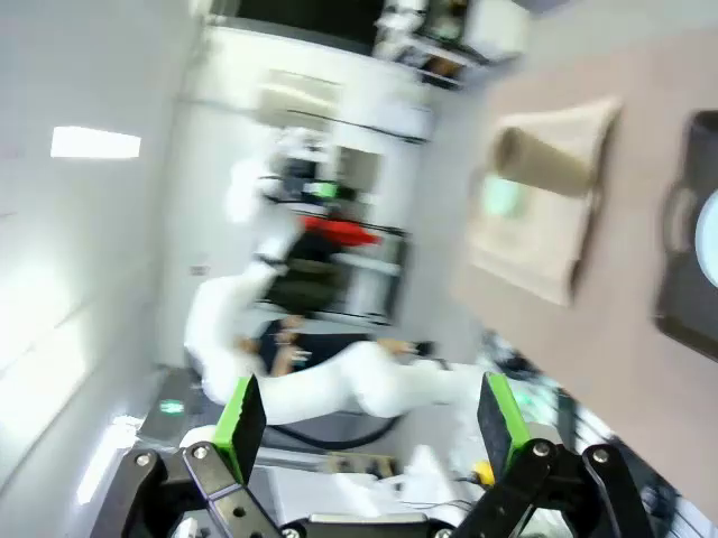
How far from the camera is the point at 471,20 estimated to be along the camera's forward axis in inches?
91.08

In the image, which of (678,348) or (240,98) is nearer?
(678,348)

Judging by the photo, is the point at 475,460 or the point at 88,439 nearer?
the point at 475,460

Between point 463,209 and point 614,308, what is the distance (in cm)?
253.1

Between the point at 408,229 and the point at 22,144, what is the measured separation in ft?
11.410

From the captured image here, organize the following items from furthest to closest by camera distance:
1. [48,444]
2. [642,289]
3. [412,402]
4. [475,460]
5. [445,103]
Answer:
[445,103] → [48,444] → [475,460] → [412,402] → [642,289]

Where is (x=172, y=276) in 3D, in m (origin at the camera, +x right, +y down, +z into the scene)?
(-2.168, -0.030, 4.248)

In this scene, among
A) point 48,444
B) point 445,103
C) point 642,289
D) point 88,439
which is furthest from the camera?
point 445,103

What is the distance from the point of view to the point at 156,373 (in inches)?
162.84

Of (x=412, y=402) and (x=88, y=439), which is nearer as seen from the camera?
(x=412, y=402)

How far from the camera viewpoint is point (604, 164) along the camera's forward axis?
0.564m

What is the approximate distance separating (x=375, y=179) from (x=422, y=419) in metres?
2.506

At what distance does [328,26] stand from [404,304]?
2969 millimetres

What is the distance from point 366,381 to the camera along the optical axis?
85.8 centimetres

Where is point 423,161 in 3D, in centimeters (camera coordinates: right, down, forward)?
(59.5, -118.2, 397.0)

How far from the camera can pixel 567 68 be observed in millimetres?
662

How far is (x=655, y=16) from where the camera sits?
46.85 inches

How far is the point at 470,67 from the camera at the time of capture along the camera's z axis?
3.071 meters

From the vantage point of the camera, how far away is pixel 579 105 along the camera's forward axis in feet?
2.057

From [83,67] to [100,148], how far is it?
2.035 ft

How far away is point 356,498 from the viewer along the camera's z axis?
1.058 meters

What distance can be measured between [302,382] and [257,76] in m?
3.837

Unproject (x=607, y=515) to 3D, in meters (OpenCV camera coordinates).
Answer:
(0.058, 0.056, 0.073)
